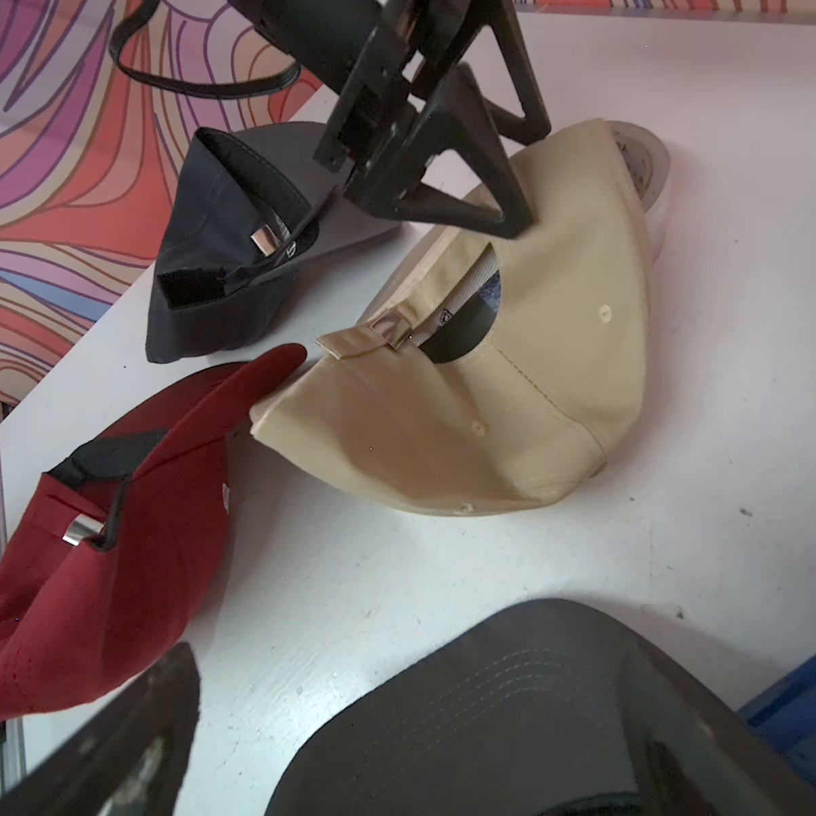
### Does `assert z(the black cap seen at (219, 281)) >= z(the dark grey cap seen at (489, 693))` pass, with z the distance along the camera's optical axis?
Yes.

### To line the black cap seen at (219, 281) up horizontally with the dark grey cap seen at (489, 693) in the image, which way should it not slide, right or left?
Left.

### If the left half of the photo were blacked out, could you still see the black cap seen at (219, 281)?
No.

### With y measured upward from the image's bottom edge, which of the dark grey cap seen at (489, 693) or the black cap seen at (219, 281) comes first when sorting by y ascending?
The dark grey cap.

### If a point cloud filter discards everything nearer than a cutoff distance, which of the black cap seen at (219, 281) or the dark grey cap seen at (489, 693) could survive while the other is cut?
The black cap.

